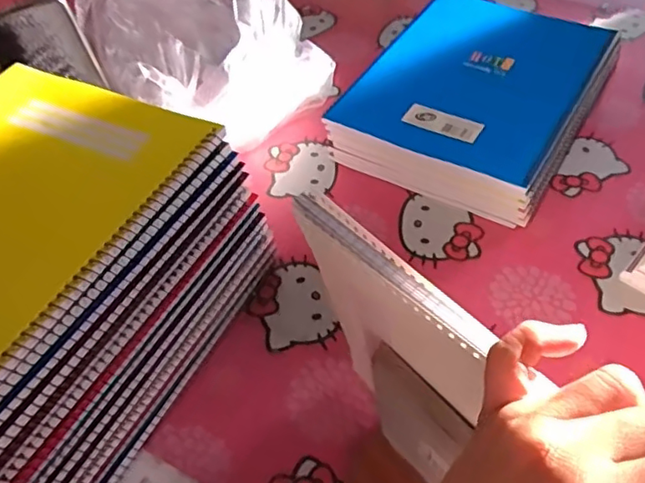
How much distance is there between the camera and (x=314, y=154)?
613 millimetres

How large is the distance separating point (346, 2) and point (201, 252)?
50.6 cm

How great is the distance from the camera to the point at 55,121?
0.480m

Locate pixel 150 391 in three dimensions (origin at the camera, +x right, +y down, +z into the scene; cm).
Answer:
(-11.8, 10.5, 43.2)

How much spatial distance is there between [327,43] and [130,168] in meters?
0.295

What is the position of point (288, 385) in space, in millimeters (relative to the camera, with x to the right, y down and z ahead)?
(-24, 109, 455)

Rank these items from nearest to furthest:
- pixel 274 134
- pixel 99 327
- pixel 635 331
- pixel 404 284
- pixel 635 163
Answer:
1. pixel 404 284
2. pixel 99 327
3. pixel 635 331
4. pixel 635 163
5. pixel 274 134

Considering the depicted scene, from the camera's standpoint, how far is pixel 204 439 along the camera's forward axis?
441 millimetres

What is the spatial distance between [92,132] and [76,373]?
0.226 m

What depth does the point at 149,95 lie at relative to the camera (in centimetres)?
62.4

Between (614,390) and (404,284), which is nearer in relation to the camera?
(614,390)

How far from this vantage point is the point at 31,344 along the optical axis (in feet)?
1.093

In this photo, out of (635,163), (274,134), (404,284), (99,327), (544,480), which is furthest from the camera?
(274,134)

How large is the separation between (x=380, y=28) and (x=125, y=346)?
1.747 feet

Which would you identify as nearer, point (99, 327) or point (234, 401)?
point (99, 327)

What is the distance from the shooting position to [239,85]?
57.3 centimetres

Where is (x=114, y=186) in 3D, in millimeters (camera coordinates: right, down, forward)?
(-189, -51, 570)

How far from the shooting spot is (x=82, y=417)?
383 millimetres

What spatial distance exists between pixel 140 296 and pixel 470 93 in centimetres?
34.6

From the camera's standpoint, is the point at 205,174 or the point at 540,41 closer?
the point at 205,174

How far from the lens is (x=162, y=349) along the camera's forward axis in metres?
0.429

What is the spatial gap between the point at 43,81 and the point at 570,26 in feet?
1.587

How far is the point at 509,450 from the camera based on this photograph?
184 mm
